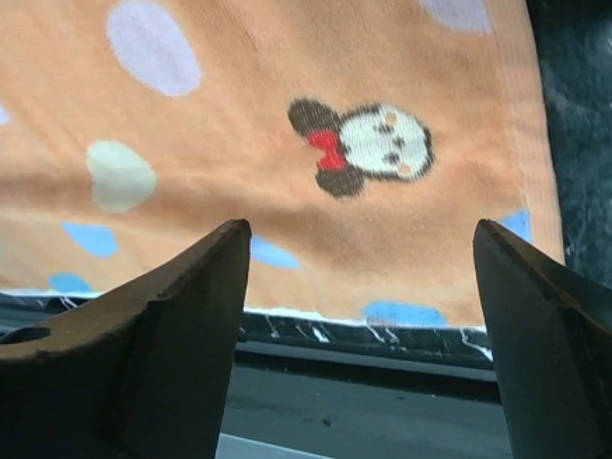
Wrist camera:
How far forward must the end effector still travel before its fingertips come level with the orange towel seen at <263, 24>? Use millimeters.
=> The orange towel seen at <263, 24> is 83 mm ahead.
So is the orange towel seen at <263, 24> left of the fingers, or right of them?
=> Pretty sure it's left.
